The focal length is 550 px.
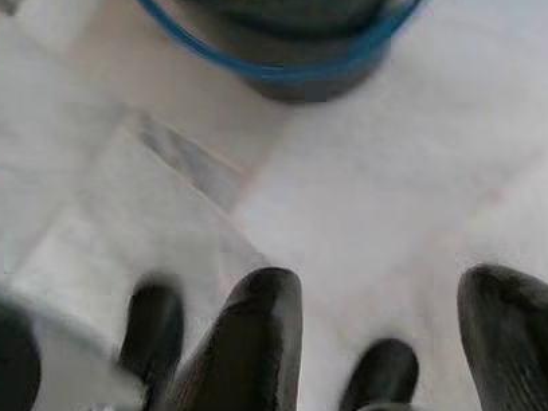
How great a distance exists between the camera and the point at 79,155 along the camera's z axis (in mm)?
729

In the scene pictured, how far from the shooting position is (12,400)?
336 millimetres

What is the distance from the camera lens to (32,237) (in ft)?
2.403

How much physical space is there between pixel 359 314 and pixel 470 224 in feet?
0.552

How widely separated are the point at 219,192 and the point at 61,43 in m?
0.290

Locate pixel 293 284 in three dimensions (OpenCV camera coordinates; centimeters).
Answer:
(0.4, 1.5, 10.2)

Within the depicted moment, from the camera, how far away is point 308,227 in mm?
657

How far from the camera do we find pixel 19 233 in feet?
2.418

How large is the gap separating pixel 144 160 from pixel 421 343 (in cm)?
41.1

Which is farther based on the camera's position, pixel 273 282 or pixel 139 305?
pixel 139 305

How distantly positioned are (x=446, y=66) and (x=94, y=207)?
1.543 feet

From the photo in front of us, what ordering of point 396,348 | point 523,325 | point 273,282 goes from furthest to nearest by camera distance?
point 396,348 > point 273,282 > point 523,325

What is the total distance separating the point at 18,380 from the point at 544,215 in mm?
551

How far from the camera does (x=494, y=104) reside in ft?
2.049

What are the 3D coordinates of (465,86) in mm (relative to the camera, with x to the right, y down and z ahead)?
(223, -138, 631)

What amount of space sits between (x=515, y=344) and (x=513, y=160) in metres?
0.601

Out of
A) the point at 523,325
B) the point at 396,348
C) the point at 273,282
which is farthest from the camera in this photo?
the point at 396,348

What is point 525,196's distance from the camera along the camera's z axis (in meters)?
0.613

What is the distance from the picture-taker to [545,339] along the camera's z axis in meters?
0.067

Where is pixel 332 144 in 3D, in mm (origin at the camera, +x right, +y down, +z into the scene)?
(70, -73, 657)

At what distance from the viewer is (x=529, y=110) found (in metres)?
0.618

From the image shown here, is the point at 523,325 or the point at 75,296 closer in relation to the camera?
the point at 523,325

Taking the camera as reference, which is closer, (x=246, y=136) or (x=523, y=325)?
(x=523, y=325)
